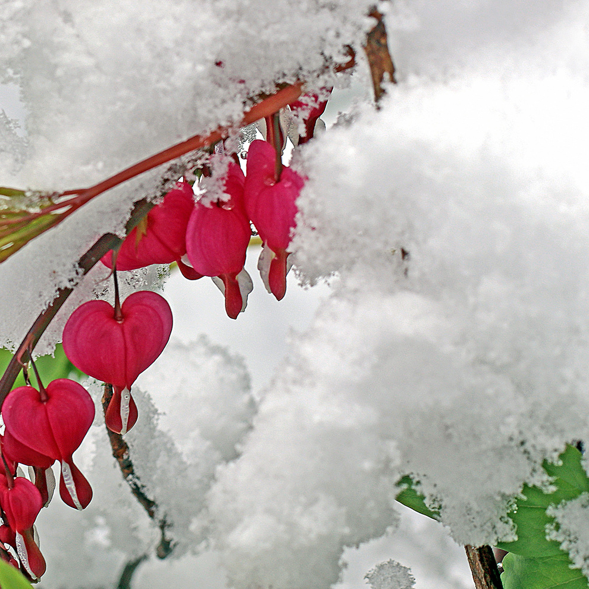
Tell me how wide the pink flower pair at column 234, row 227 is. (in mm) -> Roughly 21 millimeters
Report the longest visible dimension of the pink flower pair at column 234, row 227. (in mm) -> Roughly 36 millimeters
How far back from the lens is the pink flower pair at column 234, row 227, in mm? -> Roughly 212 millimeters
So how far away from us is the drooping flower cluster at column 128, row 341 in this picture, in mm? -> Roughly 218 millimeters
What's the depth of the red arching stem at column 178, row 150 in this frame, in mm? -> Roughly 189 millimeters
